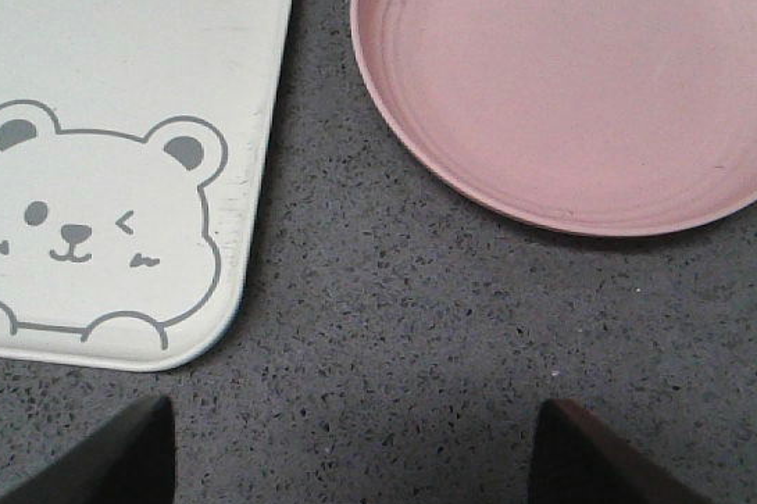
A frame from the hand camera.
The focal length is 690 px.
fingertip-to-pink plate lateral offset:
Right by 107 millimeters
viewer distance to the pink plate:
303 millimeters
